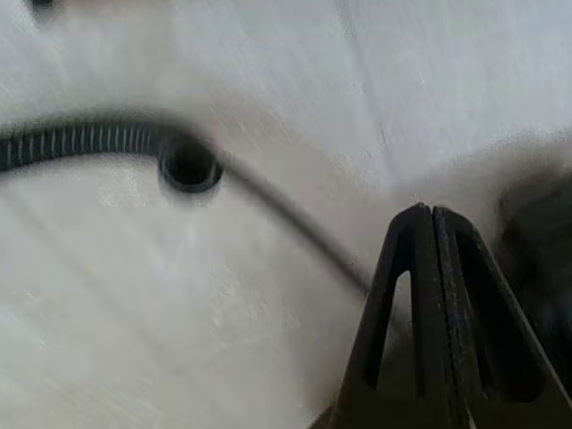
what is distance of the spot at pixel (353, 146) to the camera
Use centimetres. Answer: 37.0 cm
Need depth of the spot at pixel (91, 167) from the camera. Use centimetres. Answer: 35.6 cm
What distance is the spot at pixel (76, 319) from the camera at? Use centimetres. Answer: 42.9 cm
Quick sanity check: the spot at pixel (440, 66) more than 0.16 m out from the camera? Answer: Yep
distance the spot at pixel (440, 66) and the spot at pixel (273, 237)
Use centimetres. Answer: 15.8 cm
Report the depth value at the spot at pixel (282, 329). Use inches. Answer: 18.3 in
